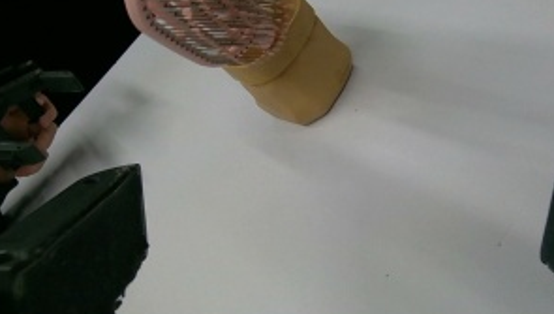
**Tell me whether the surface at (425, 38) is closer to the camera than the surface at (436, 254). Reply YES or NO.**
NO

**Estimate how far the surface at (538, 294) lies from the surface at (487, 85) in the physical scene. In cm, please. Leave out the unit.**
13.1

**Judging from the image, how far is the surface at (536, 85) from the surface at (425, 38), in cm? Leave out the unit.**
9.4

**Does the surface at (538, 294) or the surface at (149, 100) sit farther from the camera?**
surface at (149, 100)

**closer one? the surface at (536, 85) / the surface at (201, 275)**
surface at (536, 85)

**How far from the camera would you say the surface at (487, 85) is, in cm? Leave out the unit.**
25.3

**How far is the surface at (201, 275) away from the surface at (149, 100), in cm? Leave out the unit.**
26.5

